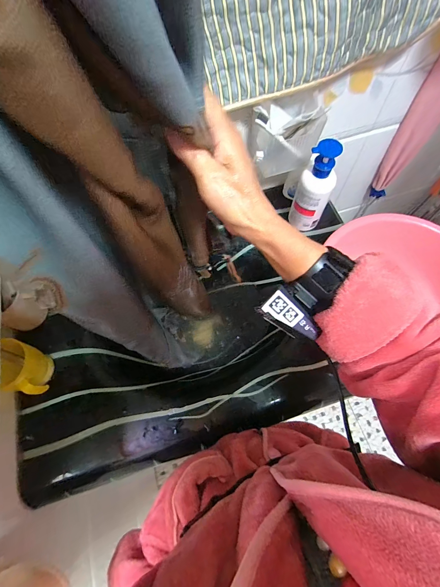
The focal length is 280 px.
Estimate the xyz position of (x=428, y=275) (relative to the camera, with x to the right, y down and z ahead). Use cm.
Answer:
(42.9, -3.8, 57.2)

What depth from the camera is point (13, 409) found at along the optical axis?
52.7cm

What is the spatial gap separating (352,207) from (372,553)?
92.7cm

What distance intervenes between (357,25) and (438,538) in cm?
57.2

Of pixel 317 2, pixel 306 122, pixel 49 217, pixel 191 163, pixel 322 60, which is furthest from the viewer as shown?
pixel 306 122

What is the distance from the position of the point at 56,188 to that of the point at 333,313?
0.232 metres

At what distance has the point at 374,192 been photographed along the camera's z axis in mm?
834

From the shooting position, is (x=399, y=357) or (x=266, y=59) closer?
(x=399, y=357)

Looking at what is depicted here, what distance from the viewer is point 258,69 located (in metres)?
0.422

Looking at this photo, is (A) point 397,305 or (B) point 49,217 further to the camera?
(A) point 397,305

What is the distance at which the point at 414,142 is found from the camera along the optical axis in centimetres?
67.3

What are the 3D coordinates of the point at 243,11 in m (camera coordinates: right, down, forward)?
(0.032, -0.375, 0.371)

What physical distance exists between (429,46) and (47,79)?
70.7 cm

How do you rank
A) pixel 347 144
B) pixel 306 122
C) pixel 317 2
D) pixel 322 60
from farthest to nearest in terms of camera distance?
1. pixel 347 144
2. pixel 306 122
3. pixel 322 60
4. pixel 317 2

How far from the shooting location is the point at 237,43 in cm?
39.4

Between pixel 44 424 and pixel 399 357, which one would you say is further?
pixel 44 424

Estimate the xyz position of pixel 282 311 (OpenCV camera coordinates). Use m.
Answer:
(0.061, 0.018, 0.274)

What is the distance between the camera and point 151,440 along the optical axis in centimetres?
51.0

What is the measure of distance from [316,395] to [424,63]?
66.9cm

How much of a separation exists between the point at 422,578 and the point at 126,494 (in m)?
0.868

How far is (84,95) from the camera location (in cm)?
13.5

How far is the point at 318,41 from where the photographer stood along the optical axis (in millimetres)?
400

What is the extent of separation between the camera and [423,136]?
25.67 inches
